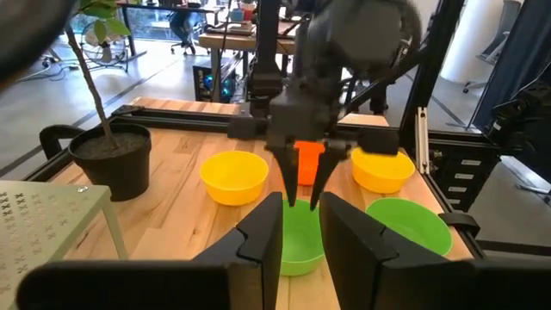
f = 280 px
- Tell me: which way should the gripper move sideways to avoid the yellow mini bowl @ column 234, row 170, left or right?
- Right.
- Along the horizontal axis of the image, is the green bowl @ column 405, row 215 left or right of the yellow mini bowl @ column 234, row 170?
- Right.
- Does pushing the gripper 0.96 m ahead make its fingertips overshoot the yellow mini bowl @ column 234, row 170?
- Yes.
